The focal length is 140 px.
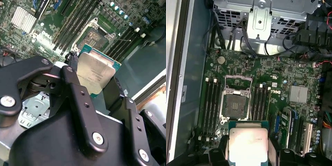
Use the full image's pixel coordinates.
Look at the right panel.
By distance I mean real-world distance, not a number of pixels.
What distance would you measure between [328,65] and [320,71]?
2.9 centimetres

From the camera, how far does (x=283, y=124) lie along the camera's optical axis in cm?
31.9

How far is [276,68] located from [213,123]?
0.710 ft

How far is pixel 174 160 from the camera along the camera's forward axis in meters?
0.09

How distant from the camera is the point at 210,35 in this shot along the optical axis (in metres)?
0.37

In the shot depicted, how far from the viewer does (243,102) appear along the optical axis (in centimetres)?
35.5

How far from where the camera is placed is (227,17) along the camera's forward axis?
31.4cm

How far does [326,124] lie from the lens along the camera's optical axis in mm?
347

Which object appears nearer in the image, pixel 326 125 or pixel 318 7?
pixel 318 7

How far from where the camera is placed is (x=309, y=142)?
35.5 cm

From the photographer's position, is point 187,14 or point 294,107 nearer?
point 187,14

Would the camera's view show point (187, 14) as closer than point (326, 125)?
Yes

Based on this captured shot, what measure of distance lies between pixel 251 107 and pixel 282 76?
0.373 ft

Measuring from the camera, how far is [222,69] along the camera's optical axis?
354 mm

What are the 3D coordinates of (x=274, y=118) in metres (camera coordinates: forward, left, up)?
(0.363, -0.066, -0.094)

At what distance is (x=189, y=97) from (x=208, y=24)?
0.630 ft

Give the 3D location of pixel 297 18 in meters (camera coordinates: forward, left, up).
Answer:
(0.288, -0.100, 0.134)

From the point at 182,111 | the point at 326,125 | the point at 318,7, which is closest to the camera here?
the point at 182,111

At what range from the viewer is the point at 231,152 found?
0.15m

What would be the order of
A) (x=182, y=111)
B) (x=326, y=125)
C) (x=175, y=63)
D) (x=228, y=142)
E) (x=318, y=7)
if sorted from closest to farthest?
(x=228, y=142), (x=175, y=63), (x=182, y=111), (x=318, y=7), (x=326, y=125)

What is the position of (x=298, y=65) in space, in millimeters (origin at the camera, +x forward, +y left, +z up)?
(370, -129, 45)

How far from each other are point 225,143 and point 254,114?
0.754 ft

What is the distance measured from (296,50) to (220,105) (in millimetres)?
242
